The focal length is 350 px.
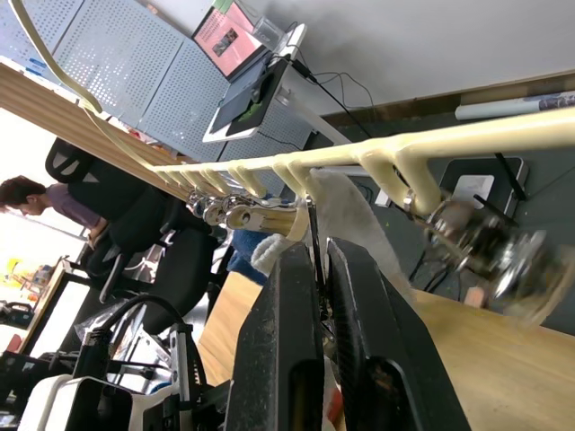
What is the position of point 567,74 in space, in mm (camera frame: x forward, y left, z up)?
(920, -746, 370)

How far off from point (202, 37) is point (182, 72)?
288mm

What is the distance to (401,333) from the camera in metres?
0.064

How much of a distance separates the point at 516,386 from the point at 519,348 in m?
0.028

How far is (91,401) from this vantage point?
6.87 inches

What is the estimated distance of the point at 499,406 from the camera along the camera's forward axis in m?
0.264

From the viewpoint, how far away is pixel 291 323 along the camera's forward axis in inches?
2.53

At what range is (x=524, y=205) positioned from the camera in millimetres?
940

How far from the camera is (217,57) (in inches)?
53.69

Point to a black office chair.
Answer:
(135, 215)

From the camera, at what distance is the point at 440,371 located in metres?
0.061

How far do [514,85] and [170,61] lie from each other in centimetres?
133.7

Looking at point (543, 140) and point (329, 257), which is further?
point (329, 257)

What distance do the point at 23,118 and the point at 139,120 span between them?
1230 millimetres

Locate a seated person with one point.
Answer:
(45, 197)

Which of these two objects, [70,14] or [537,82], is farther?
[70,14]

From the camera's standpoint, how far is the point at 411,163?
8.0 cm

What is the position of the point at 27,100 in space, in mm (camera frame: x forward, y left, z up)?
(396, 298, 130)

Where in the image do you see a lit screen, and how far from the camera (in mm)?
(225, 35), 1263 mm

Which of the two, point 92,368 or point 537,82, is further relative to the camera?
point 537,82
